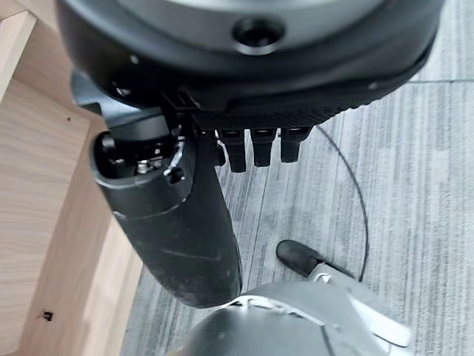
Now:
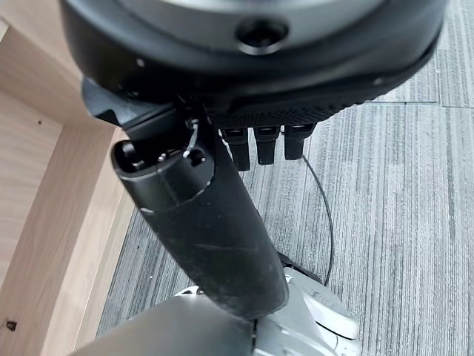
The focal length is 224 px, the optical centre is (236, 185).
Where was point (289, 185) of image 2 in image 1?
[318, 175]
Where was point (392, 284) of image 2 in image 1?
[434, 281]
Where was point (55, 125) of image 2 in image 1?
[83, 121]
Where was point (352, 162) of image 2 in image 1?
[390, 149]
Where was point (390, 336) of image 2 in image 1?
[432, 336]
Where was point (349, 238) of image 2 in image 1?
[387, 232]
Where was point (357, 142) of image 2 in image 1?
[395, 127]
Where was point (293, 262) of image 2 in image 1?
[324, 258]
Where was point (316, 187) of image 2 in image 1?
[349, 177]
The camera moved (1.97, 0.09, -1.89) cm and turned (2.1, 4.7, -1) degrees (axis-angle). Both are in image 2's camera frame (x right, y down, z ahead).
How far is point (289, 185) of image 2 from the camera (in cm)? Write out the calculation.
Match in image 1: (318, 175)
Lens distortion: small
Corrected for the turn = (318, 175) rotated by (-2.1, -4.7, 1) degrees = (298, 185)
Shift in x = 298 - 289 = 9 px, too small to triangulate
Estimated depth ≈ 62.8 cm
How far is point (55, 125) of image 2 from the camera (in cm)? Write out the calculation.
Match in image 1: (83, 121)
Lens distortion: small
Corrected for the turn = (83, 121) rotated by (-2.1, -4.7, 1) degrees = (57, 123)
Shift in x = 57 - 55 = 2 px, too small to triangulate
Estimated depth ≈ 73.5 cm
